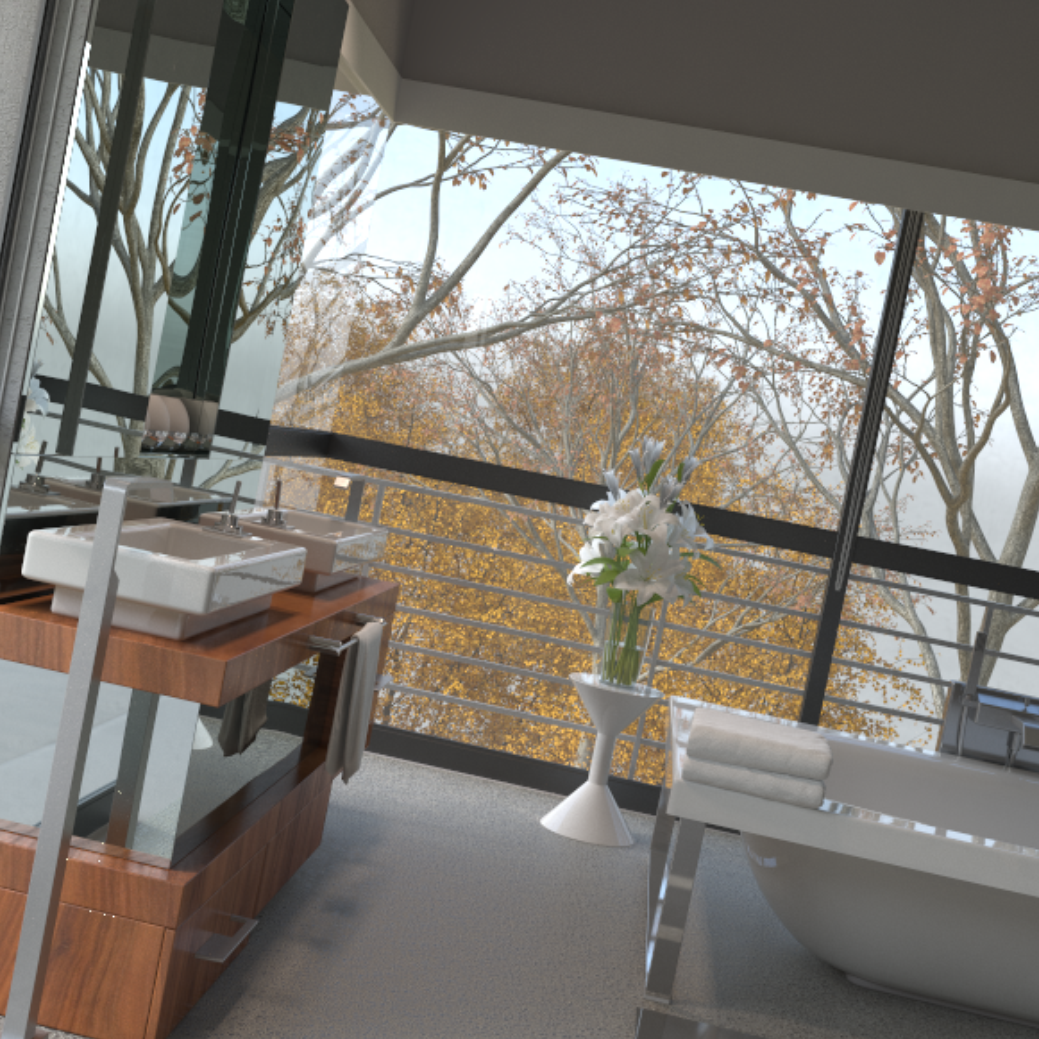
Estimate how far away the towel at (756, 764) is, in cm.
365.1
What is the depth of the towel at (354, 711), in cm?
373.5
